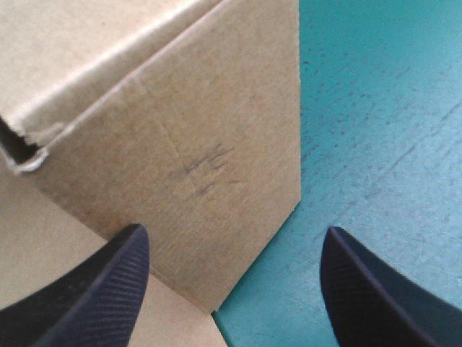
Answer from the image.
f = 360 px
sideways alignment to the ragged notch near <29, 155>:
left 5 cm
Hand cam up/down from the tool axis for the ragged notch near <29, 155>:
up
